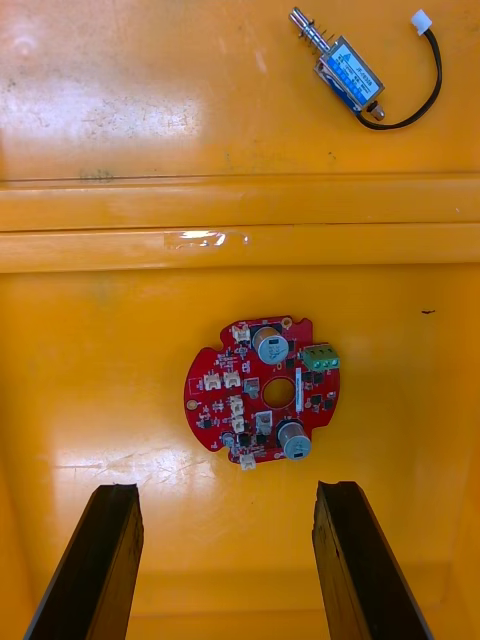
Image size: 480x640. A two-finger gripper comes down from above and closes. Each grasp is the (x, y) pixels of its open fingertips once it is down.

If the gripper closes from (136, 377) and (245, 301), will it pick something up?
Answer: No

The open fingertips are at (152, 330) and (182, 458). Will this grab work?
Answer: No

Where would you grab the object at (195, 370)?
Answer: [[182, 354], [341, 355]]

